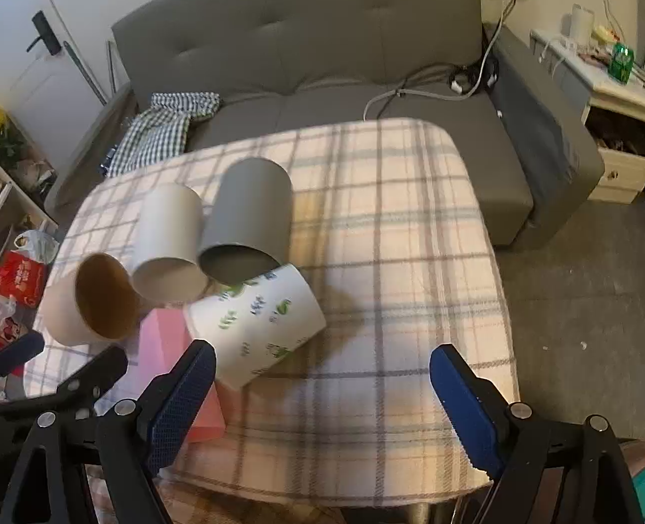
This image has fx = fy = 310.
distance camera the spot at 214,503
Report lengths in centimetres.
=> It's 17.4 centimeters away.
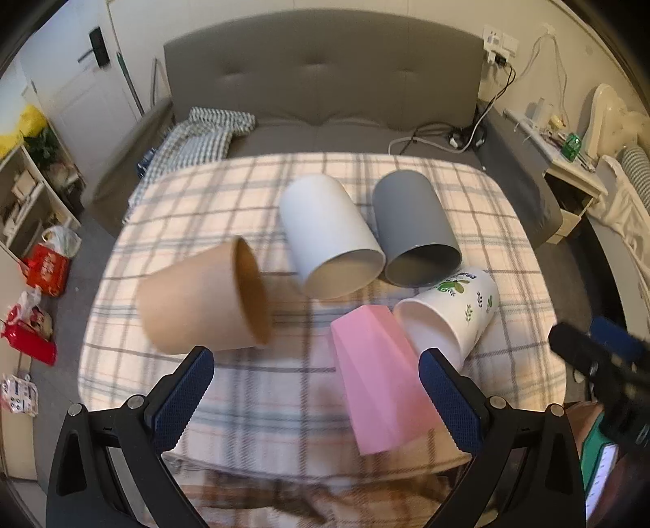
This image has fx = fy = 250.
distance camera the spot at 501,336
Report lengths in centimetres.
=> It's 20.0 centimeters away.
